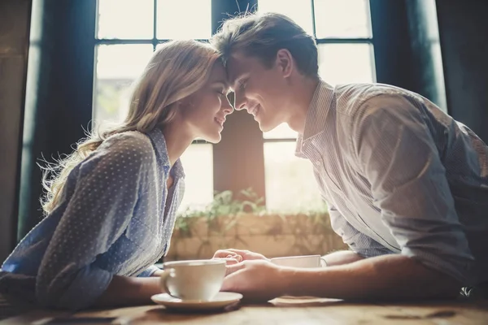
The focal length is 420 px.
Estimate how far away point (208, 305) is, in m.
0.75
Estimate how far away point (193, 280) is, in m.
0.77
